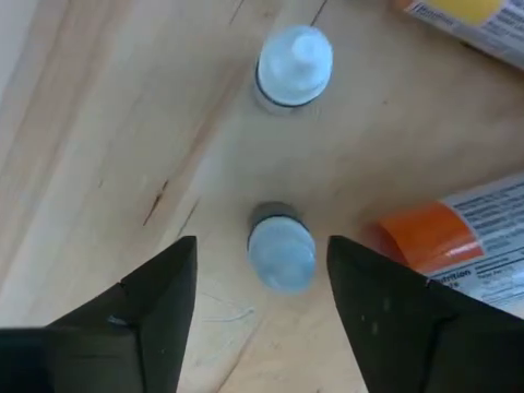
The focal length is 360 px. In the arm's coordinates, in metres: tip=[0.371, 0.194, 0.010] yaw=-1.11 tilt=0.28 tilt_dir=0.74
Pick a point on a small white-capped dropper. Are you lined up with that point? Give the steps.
Small white-capped dropper: at (282, 246)
Spot straight below the gripper: (272, 256)
Offset right in the image: about 0.002 m
Offset up in the image: about 0.009 m
Image right, in the arm's axes = (cos(yaw), sin(yaw)) = (cos(-1.11), sin(-1.11)) = (0.445, -0.896)
Image up, in the arm's axes = (-sin(yaw), cos(yaw)) = (0.896, 0.445)
Move = offset right * image right + offset up * image up = 0.002 * (0.445, -0.896) + 0.009 * (0.896, 0.445) = (0.009, 0.002) m
Target = tip + move = (0.371, 0.194) + (0.009, 0.002) = (0.380, 0.196) m
Distance to move = sqrt(0.009^2 + 0.002^2) = 0.009 m
Lined up (within 0.02 m)? 0.009 < 0.02, so yes
